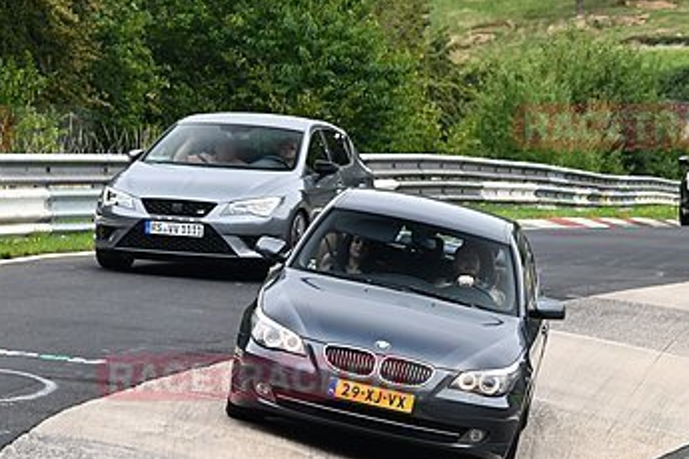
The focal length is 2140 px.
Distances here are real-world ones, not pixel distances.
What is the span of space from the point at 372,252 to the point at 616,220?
28470 mm

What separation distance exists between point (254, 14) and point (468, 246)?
48.2 meters

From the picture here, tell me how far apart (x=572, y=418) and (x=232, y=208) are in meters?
5.67

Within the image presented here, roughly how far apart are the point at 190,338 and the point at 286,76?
44.3 m

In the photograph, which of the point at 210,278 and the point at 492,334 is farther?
the point at 210,278

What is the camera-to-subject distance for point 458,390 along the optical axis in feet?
38.8

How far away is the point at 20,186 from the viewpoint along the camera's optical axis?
78.4 ft

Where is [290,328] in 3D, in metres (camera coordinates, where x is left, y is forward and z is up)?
(0.31, 12.12, -0.56)

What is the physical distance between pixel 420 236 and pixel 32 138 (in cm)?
1937

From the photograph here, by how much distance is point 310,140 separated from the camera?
844 inches

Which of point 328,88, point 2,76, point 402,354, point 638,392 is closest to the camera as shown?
point 402,354

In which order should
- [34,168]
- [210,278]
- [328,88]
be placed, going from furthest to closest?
1. [328,88]
2. [34,168]
3. [210,278]

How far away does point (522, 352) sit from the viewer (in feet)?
40.4

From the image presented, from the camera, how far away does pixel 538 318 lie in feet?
43.0

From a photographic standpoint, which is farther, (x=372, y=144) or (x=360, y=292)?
(x=372, y=144)

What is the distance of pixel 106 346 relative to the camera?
49.5ft

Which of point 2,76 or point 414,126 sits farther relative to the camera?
point 414,126

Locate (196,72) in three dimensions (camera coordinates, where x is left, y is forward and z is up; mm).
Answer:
(4297, 61980, 4559)

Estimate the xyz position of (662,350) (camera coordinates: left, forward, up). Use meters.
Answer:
(-2.73, 18.49, -1.04)

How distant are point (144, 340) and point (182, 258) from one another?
176 inches

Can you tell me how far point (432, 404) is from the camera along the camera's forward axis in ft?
38.6

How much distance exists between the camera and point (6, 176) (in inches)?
924

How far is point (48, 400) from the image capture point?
1256 centimetres
